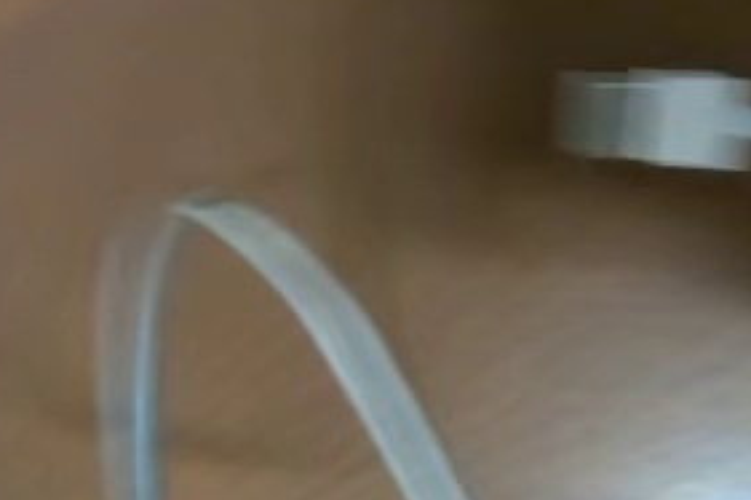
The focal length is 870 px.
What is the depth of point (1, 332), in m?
0.201
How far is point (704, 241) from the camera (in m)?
0.137
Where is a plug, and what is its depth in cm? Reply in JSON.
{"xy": [650, 116], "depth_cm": 13.6}
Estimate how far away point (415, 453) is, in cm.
16.6
